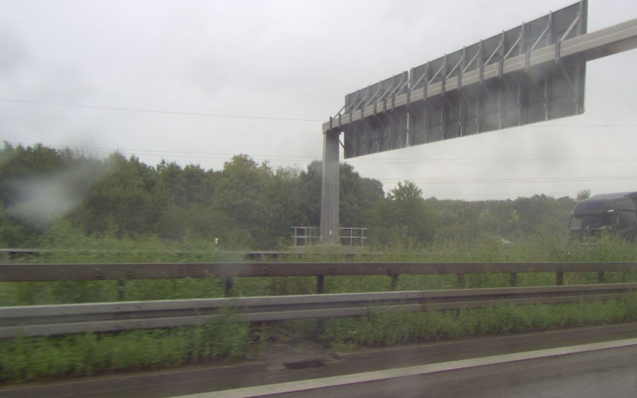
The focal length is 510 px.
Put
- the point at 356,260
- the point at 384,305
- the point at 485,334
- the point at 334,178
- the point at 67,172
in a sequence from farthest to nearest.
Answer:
the point at 67,172 → the point at 334,178 → the point at 356,260 → the point at 485,334 → the point at 384,305

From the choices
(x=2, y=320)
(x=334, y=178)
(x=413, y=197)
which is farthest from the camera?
(x=413, y=197)

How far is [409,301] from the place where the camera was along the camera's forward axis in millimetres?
7583

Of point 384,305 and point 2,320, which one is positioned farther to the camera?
point 384,305

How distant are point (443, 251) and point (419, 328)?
12.1 ft

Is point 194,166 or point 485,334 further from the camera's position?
point 194,166

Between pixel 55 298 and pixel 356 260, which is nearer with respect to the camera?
pixel 55 298

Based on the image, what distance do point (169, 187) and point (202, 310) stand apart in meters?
56.9

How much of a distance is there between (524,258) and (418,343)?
4685 millimetres

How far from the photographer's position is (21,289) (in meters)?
5.91

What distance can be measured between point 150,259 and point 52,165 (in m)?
51.8

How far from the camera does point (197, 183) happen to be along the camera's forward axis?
200 ft

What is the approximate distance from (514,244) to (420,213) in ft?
167

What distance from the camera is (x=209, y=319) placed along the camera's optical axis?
240 inches

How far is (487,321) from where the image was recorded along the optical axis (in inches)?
311

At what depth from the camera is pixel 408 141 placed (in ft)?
86.3

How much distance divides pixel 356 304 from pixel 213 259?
7.84 ft

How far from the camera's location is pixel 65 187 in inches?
1778

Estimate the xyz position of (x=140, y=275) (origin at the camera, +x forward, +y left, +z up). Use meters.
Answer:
(6.18, 2.11, -0.87)

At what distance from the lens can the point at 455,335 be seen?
300 inches

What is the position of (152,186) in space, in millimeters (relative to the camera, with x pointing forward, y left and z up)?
(62683, 19770, 1387)

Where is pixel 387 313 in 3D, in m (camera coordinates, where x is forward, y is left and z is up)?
(7.25, -1.00, -1.58)

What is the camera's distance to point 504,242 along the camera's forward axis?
1175 cm
